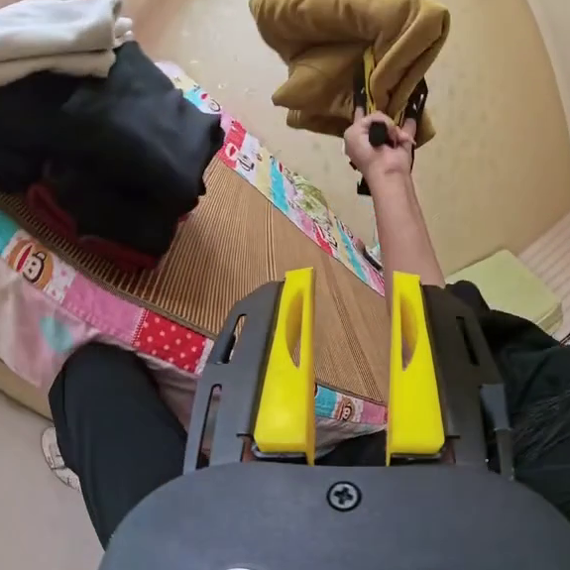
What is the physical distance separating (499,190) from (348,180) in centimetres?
169.7

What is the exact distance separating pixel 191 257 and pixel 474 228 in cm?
296.8

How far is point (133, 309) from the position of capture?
574mm

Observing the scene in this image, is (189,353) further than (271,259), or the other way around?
(271,259)

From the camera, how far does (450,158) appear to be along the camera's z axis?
212.3 centimetres

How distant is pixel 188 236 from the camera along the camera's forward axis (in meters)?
0.86

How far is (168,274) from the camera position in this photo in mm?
703

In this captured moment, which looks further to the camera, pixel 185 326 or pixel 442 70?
pixel 442 70

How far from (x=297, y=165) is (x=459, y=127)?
1.53 meters

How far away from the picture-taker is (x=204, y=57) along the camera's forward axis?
1837mm

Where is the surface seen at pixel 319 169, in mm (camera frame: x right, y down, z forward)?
(268, -1003, 2299)

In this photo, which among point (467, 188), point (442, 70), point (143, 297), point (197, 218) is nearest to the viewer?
point (143, 297)

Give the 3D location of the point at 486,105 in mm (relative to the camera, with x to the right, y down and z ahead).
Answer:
(1741, -1694, 1783)

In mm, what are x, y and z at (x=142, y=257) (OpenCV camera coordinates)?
(-321, -58, 597)

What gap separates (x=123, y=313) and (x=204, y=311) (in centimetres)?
20.5

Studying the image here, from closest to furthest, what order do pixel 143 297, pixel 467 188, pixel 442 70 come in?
pixel 143 297 → pixel 442 70 → pixel 467 188

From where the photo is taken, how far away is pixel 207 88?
199.6 cm

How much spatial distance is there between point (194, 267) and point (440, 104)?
7.881ft

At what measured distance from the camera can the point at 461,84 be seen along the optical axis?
1.72 meters

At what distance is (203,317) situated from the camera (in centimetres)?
69.2

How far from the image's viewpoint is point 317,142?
2166 millimetres

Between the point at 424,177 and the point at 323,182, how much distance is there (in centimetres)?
95.9

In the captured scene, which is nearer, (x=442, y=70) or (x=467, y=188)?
(x=442, y=70)
